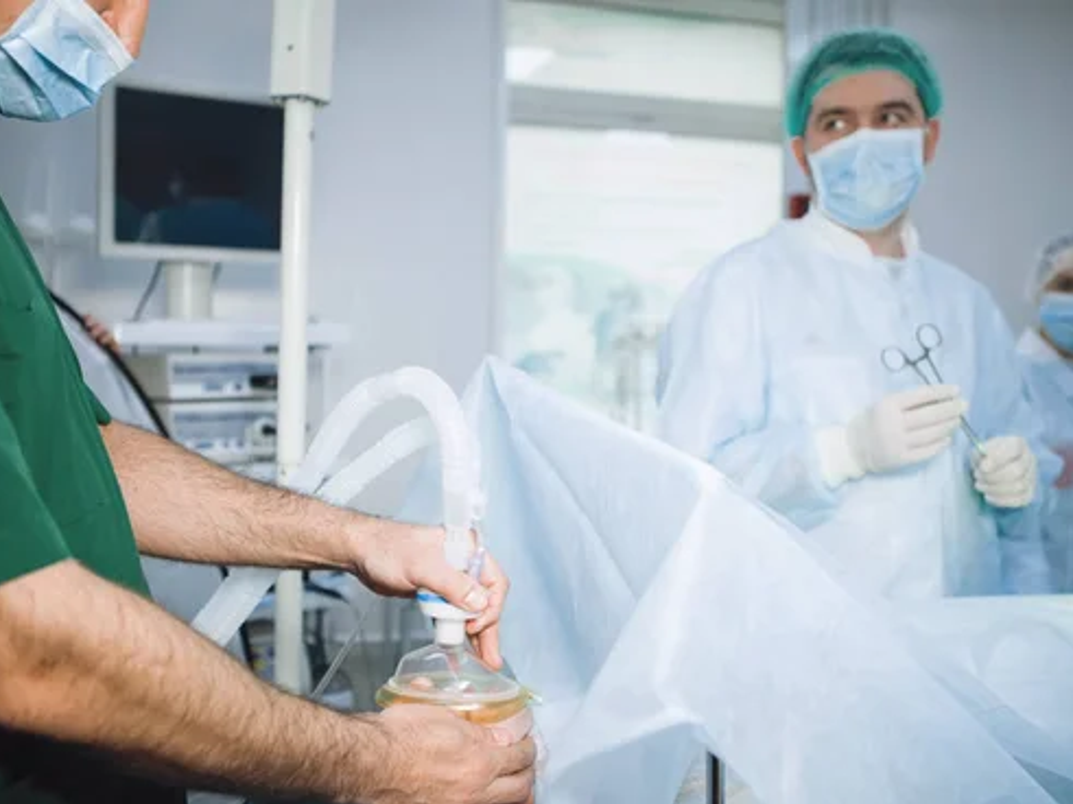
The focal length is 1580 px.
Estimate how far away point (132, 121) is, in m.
2.560
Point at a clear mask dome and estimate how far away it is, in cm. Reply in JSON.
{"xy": [453, 684], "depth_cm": 121.3}
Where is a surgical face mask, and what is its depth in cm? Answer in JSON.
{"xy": [868, 178], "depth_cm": 193.9}
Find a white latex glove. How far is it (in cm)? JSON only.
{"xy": [892, 433], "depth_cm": 176.1}
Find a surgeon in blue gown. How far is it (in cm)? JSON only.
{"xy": [833, 337], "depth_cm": 189.1}
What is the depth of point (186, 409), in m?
2.532
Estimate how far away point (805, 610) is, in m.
1.151
